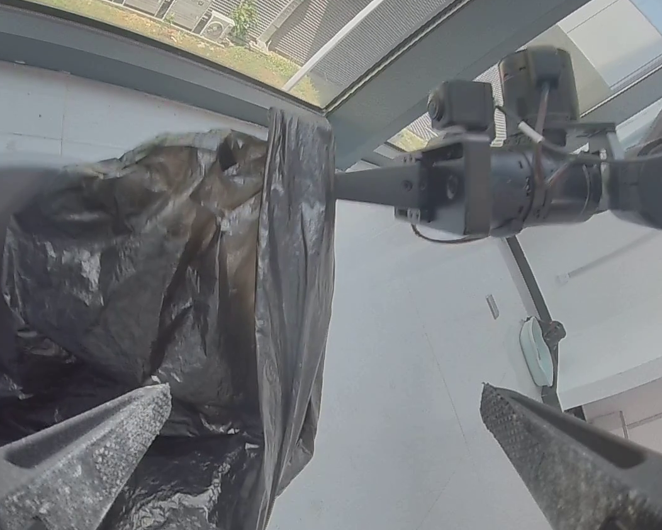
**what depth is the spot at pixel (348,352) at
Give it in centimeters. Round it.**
That's 62 centimeters.

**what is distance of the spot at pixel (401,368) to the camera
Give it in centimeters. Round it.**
Estimated at 73 centimeters.

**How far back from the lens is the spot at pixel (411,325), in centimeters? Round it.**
Around 85 centimeters.

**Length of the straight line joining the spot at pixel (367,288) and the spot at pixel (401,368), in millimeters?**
roughly 201 millimeters

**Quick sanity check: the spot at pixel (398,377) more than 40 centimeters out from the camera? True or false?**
True

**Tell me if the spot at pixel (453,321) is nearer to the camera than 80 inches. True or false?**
True

